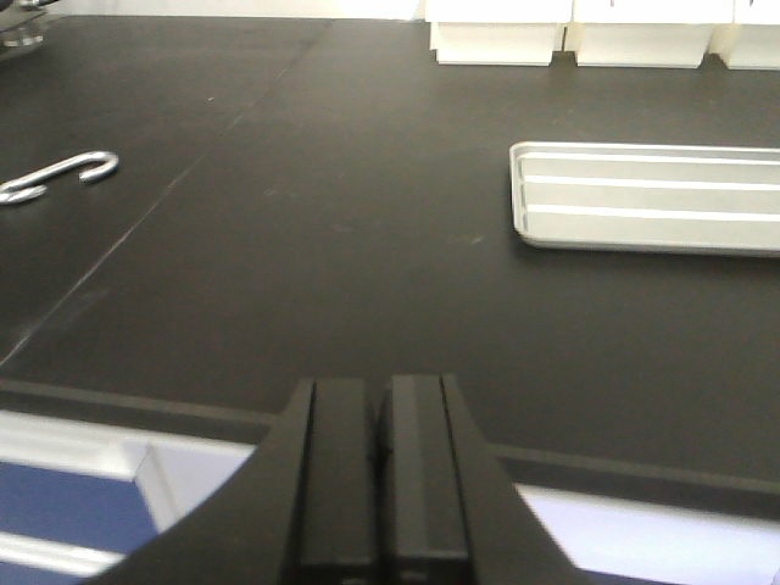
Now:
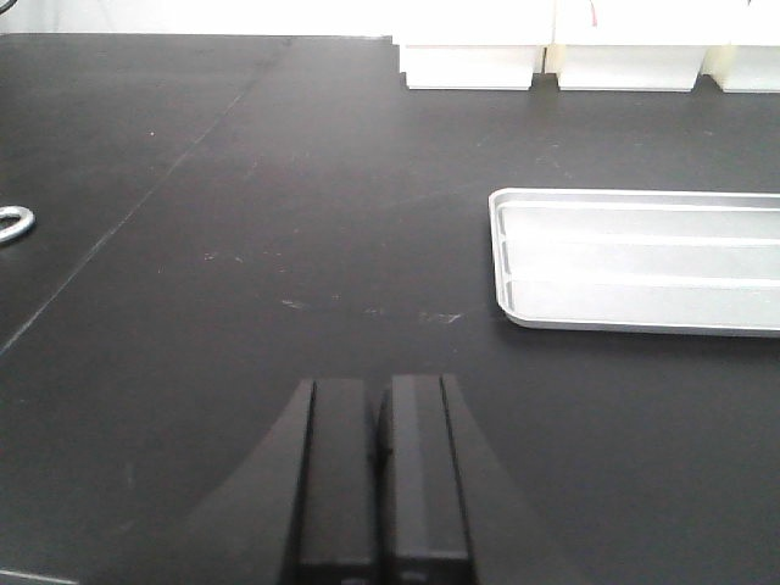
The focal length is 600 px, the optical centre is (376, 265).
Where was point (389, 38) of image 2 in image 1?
[420, 21]
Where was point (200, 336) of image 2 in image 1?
[266, 249]
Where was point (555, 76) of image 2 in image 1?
[573, 53]
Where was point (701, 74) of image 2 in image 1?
[708, 53]
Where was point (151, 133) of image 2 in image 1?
[210, 98]
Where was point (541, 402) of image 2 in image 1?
[547, 298]
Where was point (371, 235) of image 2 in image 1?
[406, 179]
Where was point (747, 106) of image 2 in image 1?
[750, 80]
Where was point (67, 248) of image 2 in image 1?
[149, 184]
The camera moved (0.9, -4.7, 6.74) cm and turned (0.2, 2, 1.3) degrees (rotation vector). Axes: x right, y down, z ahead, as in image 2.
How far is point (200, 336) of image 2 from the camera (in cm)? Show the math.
Match in image 1: (266, 249)
Lens distortion: small
With the camera's turn undone = (266, 249) rotated by (-0.2, -2, -1.3) degrees = (244, 254)
Parallax in y = 254 - 336 = -82 px
Pixels from centre = 254 - 265 = -11 px
Depth = (focal length · move down - pixels from centre · move ahead) / parallax = (600 · (-4.7) - (-11) · 6.74) / (-82) = (-2820 - (-74.14)) / (-82) = -2745.86 / (-82) = 33.5 cm
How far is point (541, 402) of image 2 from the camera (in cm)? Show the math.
Match in image 1: (547, 298)
Lens distortion: small
With the camera's turn undone = (547, 298) rotated by (-0.2, -2, -1.3) degrees = (525, 296)
Parallax in y = 296 - 402 = -106 px
Pixels from centre = 296 - 265 = 31 px
Depth = (focal length · move down - pixels from centre · move ahead) / parallax = (600 · (-4.7) - 31 · 6.74) / (-106) = (-2820 - 208.94) / (-106) = -3028.94 / (-106) = 28.6 cm
